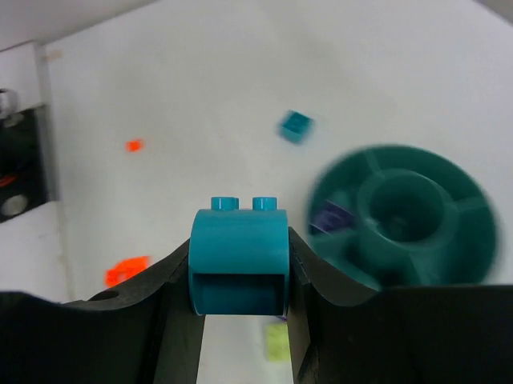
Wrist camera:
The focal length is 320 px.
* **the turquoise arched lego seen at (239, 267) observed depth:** 10.4 centimetres
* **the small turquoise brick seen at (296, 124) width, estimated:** 3.6 centimetres
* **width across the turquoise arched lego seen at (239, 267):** 3.3 centimetres
